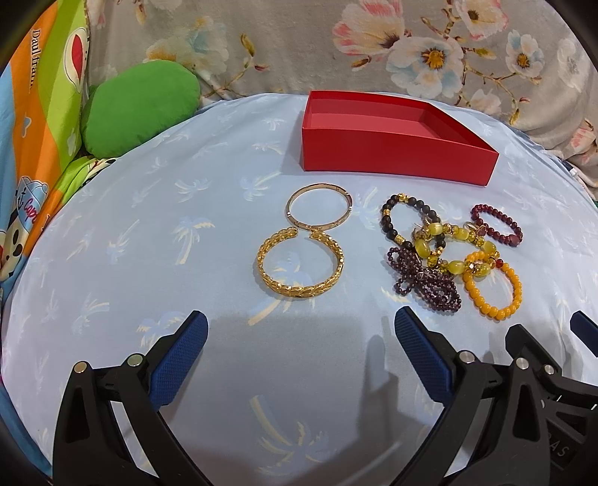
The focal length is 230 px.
deeper object, the empty red box @ (x=395, y=157) vs the green cushion @ (x=138, y=108): the green cushion
camera range to the palm-print light blue cloth @ (x=150, y=224): 19.6 cm
point (x=200, y=411) z distance from camera: 9.3 cm
the green cushion @ (x=138, y=108)–the empty red box @ (x=395, y=157) distance: 52.6 cm
lens-to-point (x=265, y=85) distance: 51.5 cm
the leaf-pattern gold cuff @ (x=299, y=294) observed depth: 14.1 cm
the leaf-pattern gold cuff @ (x=299, y=294) → the palm-print light blue cloth @ (x=150, y=224) length: 16.8 cm
d(point (x=216, y=158), point (x=265, y=85)): 40.0 cm
